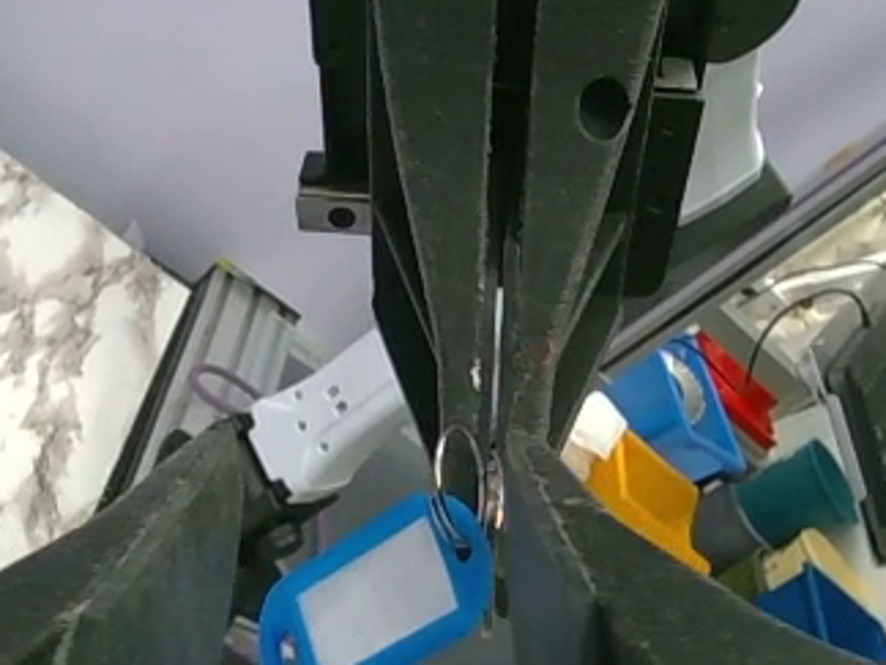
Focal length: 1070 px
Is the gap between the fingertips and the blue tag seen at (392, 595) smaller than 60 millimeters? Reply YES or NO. YES
